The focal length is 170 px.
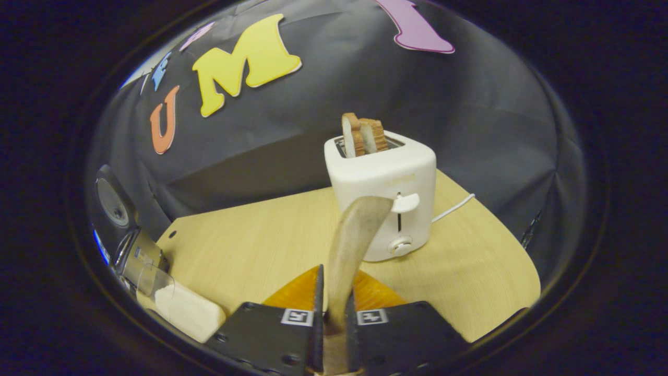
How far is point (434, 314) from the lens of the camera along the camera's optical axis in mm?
55

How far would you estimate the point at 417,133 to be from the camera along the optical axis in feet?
1.124

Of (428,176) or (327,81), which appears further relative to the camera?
(327,81)

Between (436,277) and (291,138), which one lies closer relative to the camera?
(436,277)

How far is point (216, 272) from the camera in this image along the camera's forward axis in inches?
10.80

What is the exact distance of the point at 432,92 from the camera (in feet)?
0.816

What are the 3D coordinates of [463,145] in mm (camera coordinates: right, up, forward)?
(339, 168, 318)

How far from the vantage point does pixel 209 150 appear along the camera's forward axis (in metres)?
0.416

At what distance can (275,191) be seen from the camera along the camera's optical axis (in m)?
0.502

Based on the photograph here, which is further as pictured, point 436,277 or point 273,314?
point 436,277

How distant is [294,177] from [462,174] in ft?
1.548

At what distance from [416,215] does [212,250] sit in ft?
1.470

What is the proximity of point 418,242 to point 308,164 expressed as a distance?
1.079ft

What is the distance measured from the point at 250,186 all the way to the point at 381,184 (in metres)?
0.454

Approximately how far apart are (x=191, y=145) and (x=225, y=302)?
56.0 cm

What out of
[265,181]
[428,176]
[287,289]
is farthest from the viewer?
[265,181]

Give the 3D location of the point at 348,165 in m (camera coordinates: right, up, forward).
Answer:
(0.019, 0.045, 0.172)

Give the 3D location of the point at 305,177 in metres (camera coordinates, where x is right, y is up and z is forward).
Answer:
(-0.067, 0.080, 0.456)

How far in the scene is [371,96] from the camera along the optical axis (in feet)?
0.930

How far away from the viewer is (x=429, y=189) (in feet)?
0.529

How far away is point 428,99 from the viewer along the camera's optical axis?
0.874ft

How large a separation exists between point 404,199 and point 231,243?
385 millimetres

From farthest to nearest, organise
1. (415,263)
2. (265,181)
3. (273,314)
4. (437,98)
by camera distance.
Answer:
(265,181) → (437,98) → (415,263) → (273,314)
